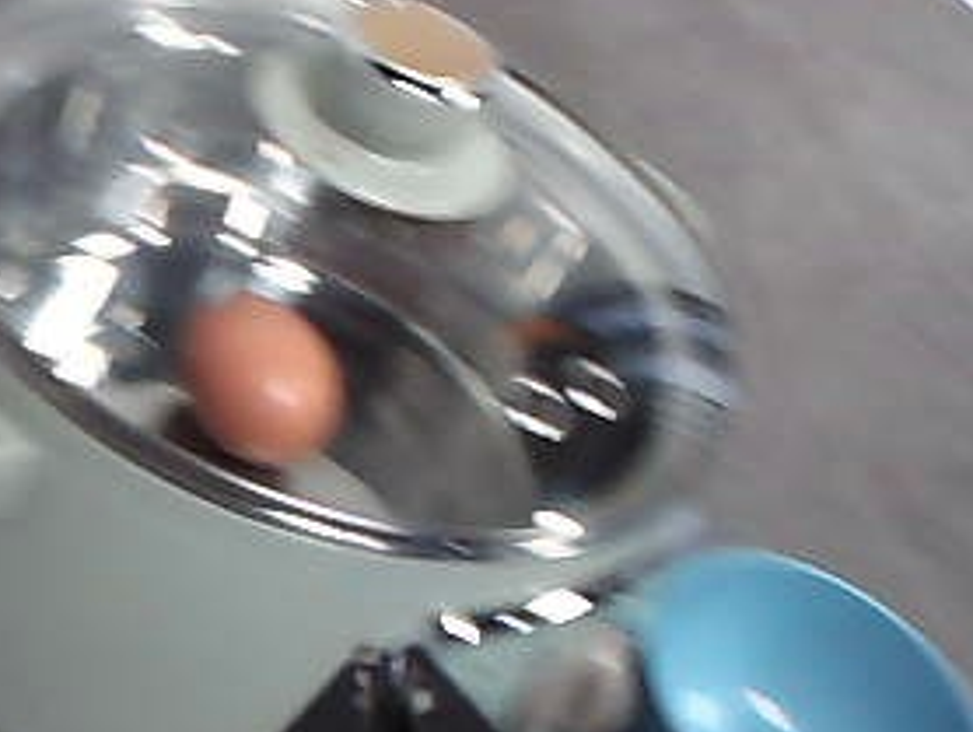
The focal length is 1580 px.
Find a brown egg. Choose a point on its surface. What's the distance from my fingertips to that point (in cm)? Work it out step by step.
Where the fingertips would meet: at (389, 701), depth: about 13.3 cm
Brown egg: at (267, 383), depth: about 45.2 cm
Ahead = object depth - fingertip depth = 45.2 - 13.3 = 31.9 cm
Right of the fingertips: about -3.5 cm
Down from the fingertips: about -2.6 cm
Total distance = sqrt(ahead^2 + right^2 + down^2) = sqrt(31.9^2 + (-3.5)^2 + (-2.6)^2) = 32.2 cm
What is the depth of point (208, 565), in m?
0.345
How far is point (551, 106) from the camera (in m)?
0.517
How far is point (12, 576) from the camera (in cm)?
36.4
